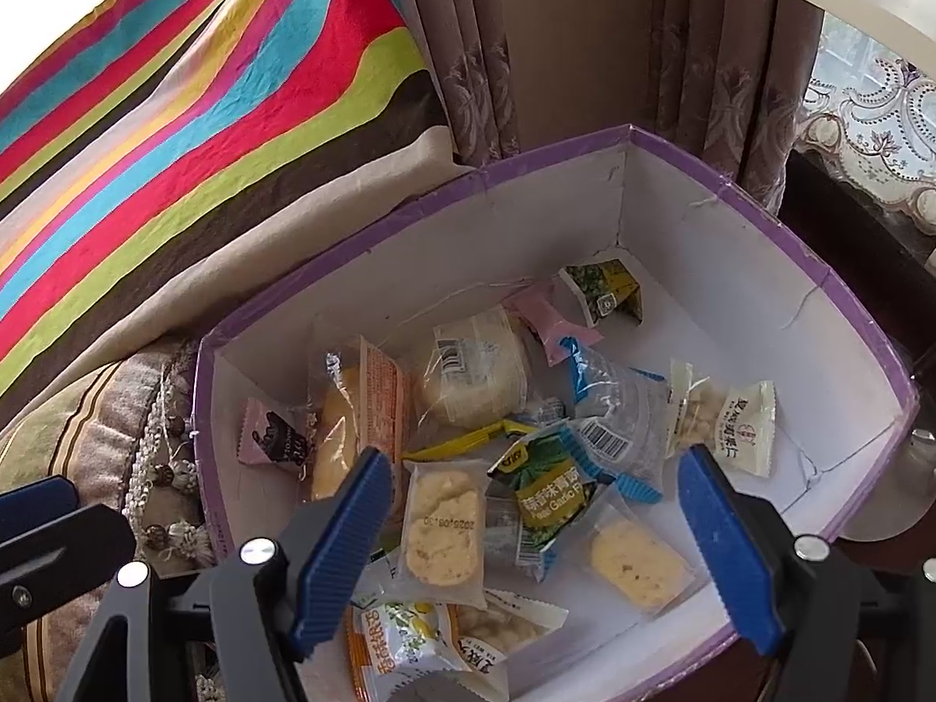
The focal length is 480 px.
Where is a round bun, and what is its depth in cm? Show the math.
Position in the image: (473, 378)
Edge pixels: (422, 389), (522, 355)
Size in the image = √((522 - 422)² + (389 - 355)²) = 106 px
Actual size ≈ 6.2 cm
Depth = focal length × actual size / size in the image = 480 × 6.2 / 106 = 28.1 cm
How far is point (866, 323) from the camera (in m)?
0.20
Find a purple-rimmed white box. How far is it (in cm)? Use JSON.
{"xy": [810, 257], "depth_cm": 21.8}
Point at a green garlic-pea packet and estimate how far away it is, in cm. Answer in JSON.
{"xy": [550, 498], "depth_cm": 24.0}
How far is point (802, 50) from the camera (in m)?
0.50
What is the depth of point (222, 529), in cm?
17.2
